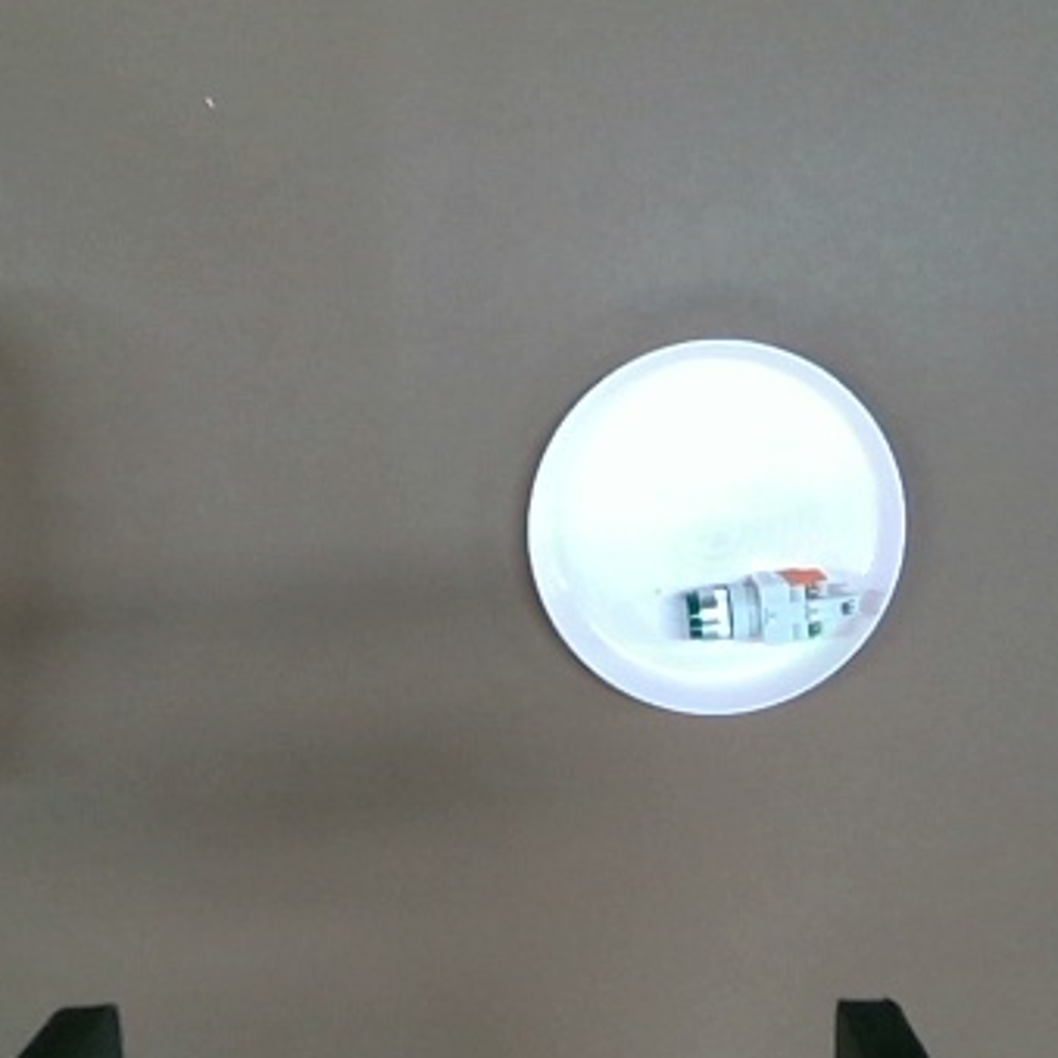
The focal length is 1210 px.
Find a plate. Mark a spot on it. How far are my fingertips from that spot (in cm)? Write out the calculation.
Where the fingertips would meet: at (480, 1022), depth ≈ 16.4 cm
Plate: at (722, 460), depth ≈ 60.1 cm
Forward = object depth - fingertip depth = 60.1 - 16.4 = 43.7 cm
Right of the fingertips ≈ 9.1 cm
Down from the fingertips ≈ -12.0 cm
Distance = sqrt(forward^2 + right^2 + down^2) = sqrt(43.7^2 + 9.1^2 + (-12.0)^2) = 46.2 cm
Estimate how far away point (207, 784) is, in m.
0.634
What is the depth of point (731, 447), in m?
0.600
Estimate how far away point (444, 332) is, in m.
0.596
